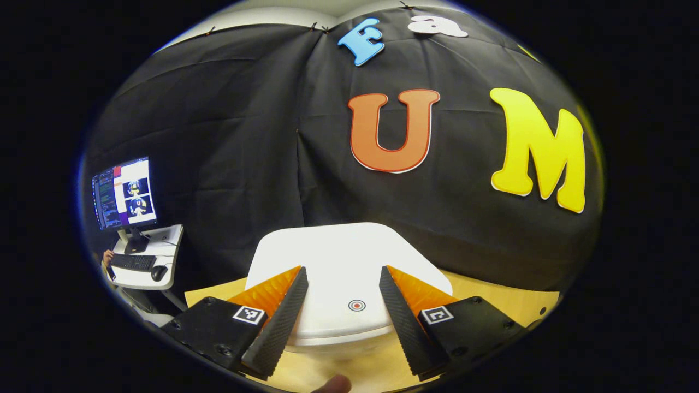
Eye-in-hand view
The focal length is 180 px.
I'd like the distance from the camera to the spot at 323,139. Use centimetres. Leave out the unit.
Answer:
61.7
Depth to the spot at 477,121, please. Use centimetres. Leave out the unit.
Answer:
29.1
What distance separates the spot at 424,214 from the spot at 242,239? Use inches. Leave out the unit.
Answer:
31.7
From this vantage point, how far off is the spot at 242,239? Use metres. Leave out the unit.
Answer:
0.727
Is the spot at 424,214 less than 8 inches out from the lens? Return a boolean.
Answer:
false
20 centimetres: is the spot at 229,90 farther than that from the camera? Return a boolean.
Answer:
true
